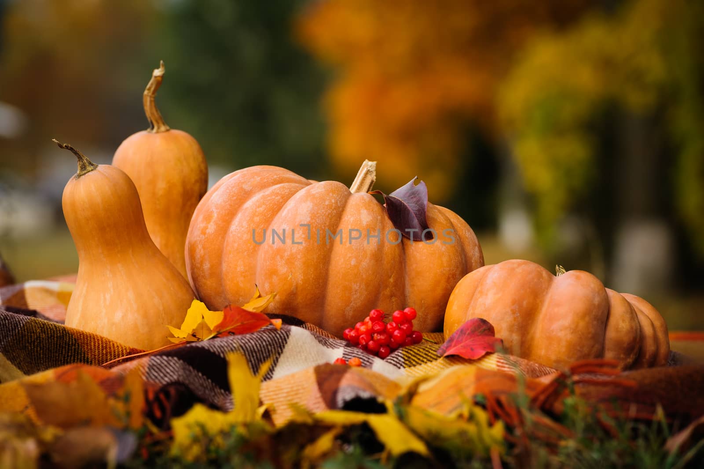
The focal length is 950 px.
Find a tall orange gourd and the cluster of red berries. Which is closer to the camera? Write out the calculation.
Tall orange gourd: pixel (163, 176), depth ≈ 109.4 cm
Cluster of red berries: pixel (384, 332), depth ≈ 92.3 cm
Compare the depths: 92.3 < 109.4
Closer: cluster of red berries
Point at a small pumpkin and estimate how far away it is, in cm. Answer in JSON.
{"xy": [313, 255], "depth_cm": 96.8}
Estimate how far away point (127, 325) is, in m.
0.930
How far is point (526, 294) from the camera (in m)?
0.905
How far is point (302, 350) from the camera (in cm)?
85.0
